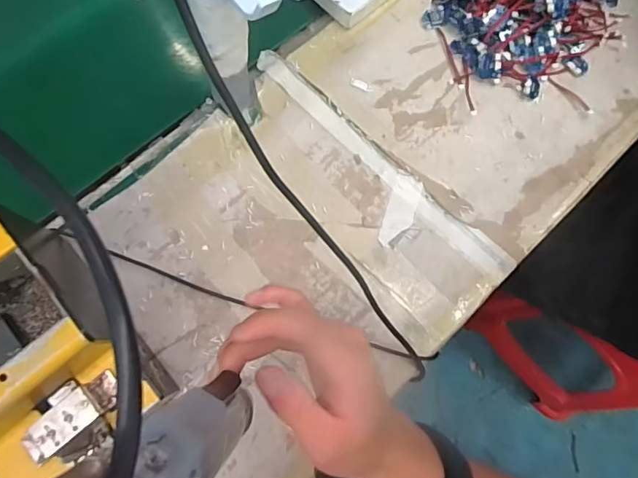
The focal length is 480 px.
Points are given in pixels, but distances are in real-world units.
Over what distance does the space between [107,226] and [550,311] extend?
2.068ft

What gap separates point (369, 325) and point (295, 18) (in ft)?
1.22

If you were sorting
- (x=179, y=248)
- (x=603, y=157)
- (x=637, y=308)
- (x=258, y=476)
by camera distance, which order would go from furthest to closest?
(x=637, y=308) → (x=603, y=157) → (x=179, y=248) → (x=258, y=476)

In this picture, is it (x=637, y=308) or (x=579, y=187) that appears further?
(x=637, y=308)

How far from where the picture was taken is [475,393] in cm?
116.8

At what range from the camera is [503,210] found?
50.8 cm

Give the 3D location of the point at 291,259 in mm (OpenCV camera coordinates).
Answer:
(-29, 18, 487)

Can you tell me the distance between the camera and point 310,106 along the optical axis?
525mm

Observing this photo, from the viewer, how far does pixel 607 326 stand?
71.9 centimetres

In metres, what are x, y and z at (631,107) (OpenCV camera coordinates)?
(0.345, -0.149, 0.548)

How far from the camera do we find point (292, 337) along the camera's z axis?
9.35 inches

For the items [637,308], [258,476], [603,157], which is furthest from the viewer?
[637,308]

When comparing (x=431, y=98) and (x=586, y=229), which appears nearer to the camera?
(x=431, y=98)

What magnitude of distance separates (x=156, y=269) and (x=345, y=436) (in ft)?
0.95

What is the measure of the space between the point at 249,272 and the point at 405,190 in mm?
182

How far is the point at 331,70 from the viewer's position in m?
0.54

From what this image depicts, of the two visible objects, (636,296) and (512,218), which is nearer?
(512,218)

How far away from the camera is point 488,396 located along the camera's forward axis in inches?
46.07

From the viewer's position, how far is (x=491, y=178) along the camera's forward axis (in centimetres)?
51.9

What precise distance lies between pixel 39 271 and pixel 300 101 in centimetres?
31.7

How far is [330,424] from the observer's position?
249 millimetres

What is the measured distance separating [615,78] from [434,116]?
219mm

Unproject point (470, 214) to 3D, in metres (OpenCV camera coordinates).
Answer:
(0.155, -0.027, 0.505)
